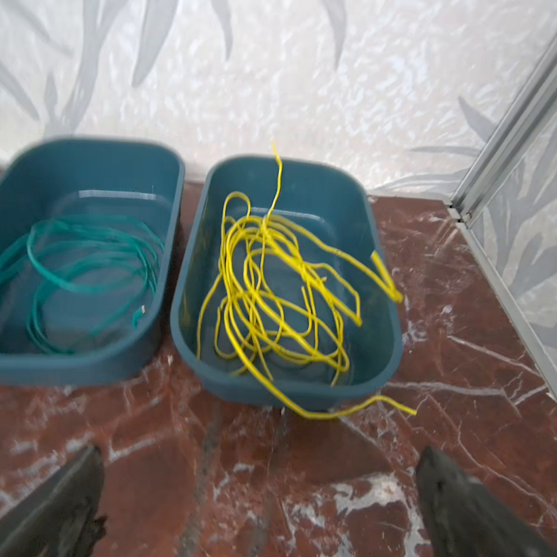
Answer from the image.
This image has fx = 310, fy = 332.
If you had to point to where the smaller blue bin near (71, 177) is, would you point left or right of centre?
(1) right
(2) left
Answer: (2)
If the smaller blue bin near (71, 177) gets towed away from the middle of the image, which side goes last, right or left?
(1) right
(2) left
Answer: (1)
